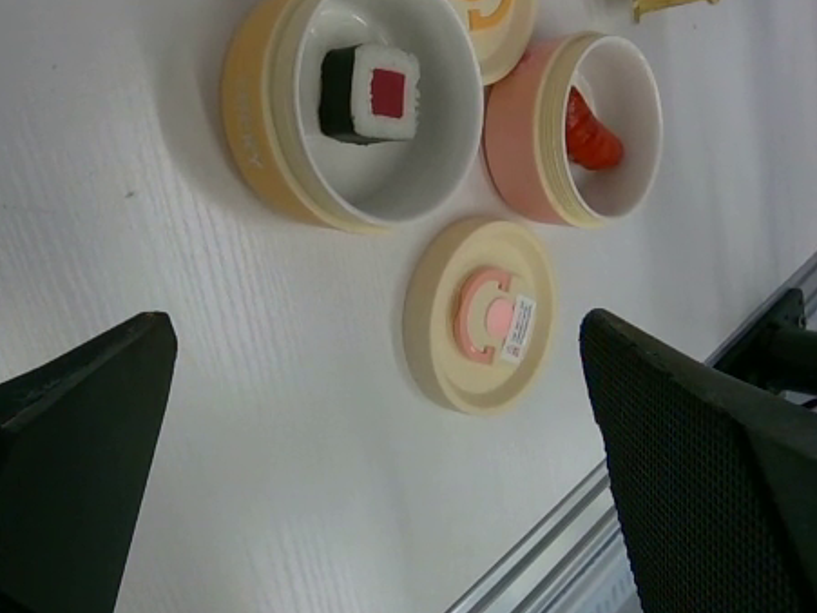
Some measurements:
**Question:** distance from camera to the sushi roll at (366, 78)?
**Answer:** Roughly 30.9 centimeters from the viewpoint.

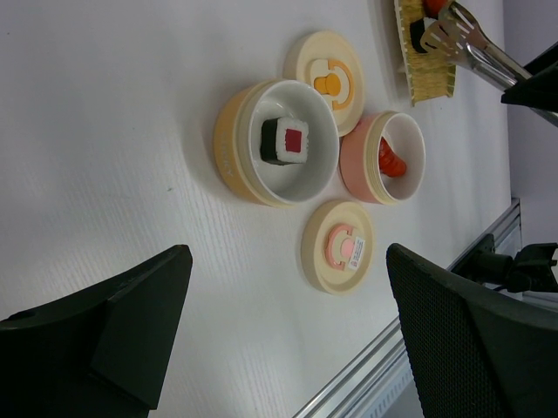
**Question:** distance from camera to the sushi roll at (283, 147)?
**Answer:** Roughly 31.2 centimeters from the viewpoint.

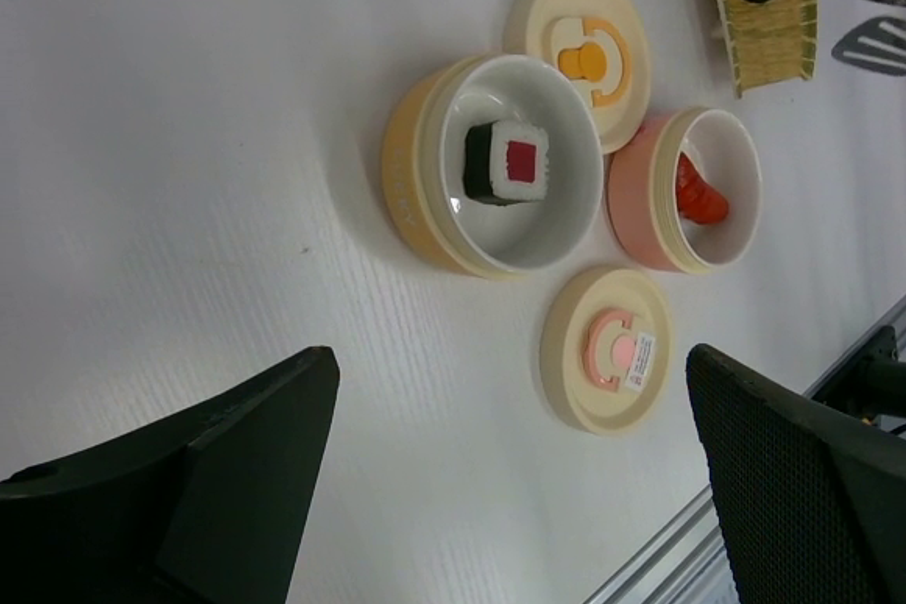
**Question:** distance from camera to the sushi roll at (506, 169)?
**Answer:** Roughly 31.8 centimeters from the viewpoint.

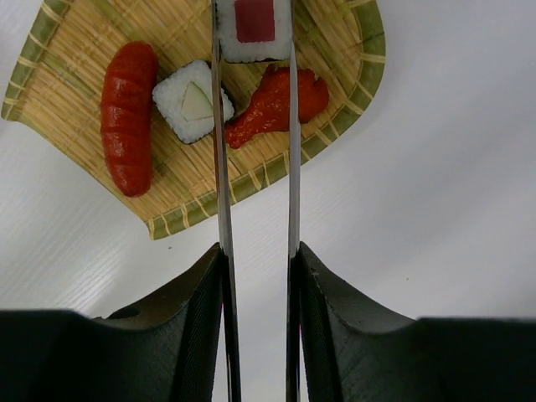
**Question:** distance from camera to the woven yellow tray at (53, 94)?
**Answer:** Roughly 19.8 centimeters from the viewpoint.

